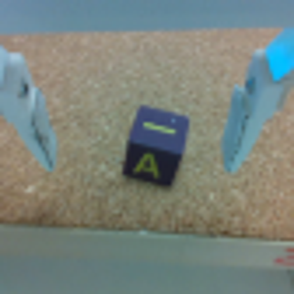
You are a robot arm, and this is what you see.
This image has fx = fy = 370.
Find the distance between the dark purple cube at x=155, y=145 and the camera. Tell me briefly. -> Measured from the camera, the dark purple cube at x=155, y=145 is 224 mm away.
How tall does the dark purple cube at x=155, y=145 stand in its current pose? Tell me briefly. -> As it sits, the dark purple cube at x=155, y=145 is 36 mm tall.
